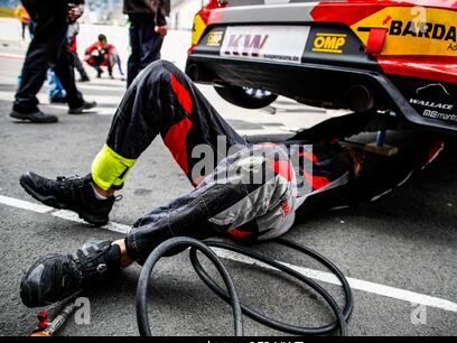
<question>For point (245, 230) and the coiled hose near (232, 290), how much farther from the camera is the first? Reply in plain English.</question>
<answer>About 0.31 m.</answer>
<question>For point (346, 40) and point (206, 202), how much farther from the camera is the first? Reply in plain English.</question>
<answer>About 0.47 m.</answer>
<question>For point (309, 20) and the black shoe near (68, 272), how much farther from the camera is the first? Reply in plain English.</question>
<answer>About 0.63 m.</answer>
